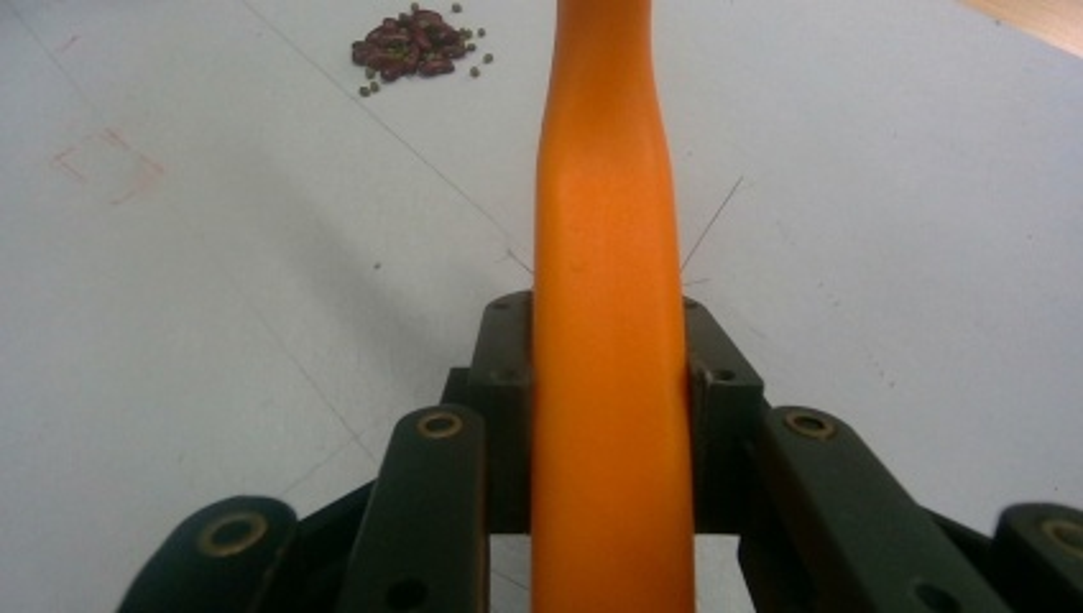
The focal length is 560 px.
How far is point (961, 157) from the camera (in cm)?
25.3
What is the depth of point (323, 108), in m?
0.255
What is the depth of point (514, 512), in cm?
8.1
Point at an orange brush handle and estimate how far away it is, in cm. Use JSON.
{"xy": [611, 529], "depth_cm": 7.4}
